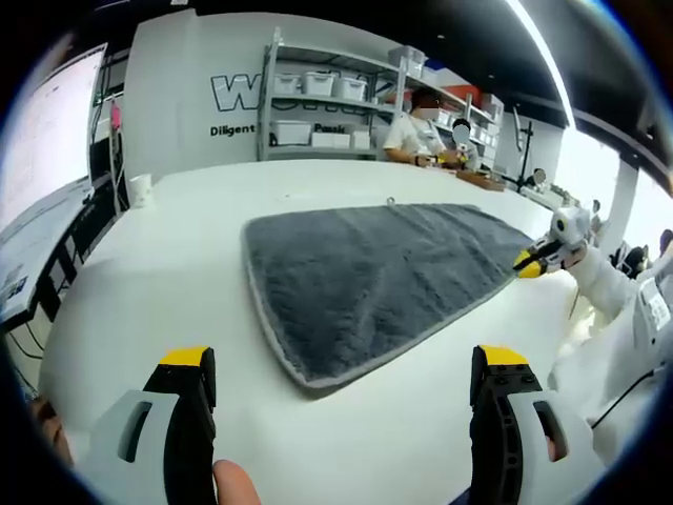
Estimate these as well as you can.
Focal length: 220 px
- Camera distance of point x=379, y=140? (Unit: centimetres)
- Maybe 169.0 centimetres.
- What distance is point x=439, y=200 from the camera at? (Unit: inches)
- Approximately 25.9 inches.
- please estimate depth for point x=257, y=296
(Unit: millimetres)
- Somewhere near 219 millimetres.
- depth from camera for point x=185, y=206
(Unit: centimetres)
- I'd say 45.2 centimetres.
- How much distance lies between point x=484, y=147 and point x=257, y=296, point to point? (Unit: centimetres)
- Roughly 497.0 centimetres in a straight line.
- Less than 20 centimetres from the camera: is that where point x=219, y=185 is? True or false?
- False
